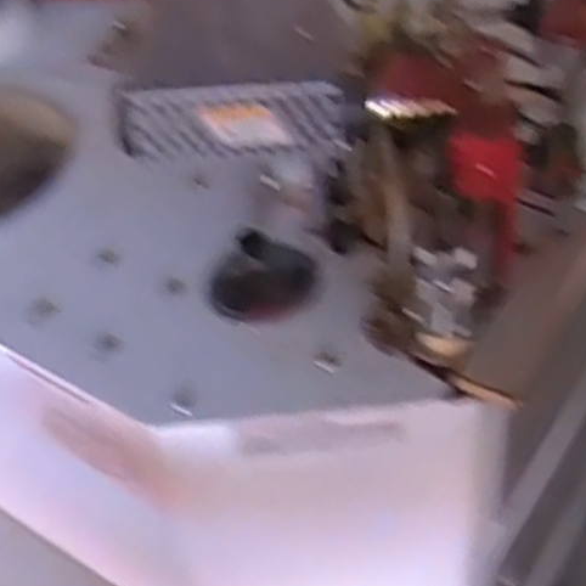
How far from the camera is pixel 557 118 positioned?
40.05 inches

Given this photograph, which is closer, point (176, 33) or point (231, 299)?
point (231, 299)

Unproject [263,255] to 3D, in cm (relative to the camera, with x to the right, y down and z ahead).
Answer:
(-2.9, -3.8, 96.3)

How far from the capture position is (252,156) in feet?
2.739

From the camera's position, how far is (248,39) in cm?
98.3

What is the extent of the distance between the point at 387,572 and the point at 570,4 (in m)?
0.646

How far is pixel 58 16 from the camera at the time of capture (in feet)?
4.947

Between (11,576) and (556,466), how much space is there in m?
0.969

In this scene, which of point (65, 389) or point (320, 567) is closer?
point (65, 389)

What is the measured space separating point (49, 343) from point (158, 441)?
0.504ft

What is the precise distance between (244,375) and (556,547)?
1085 millimetres

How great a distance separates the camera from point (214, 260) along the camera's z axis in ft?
3.178

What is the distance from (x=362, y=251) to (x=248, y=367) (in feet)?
0.542

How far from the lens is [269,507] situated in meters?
0.964

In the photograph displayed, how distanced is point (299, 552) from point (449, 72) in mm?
528

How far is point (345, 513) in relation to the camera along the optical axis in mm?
987

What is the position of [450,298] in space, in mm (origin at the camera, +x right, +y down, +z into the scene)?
(132, 5, 783)

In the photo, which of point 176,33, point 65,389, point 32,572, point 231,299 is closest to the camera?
point 65,389

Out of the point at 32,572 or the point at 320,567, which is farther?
the point at 32,572

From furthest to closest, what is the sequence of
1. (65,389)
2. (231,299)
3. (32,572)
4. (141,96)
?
(32,572) > (231,299) > (65,389) > (141,96)

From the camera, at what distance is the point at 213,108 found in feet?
2.620

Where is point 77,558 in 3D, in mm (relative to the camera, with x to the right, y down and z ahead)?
(-261, 323, 1208)

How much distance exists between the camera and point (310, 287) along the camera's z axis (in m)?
0.962
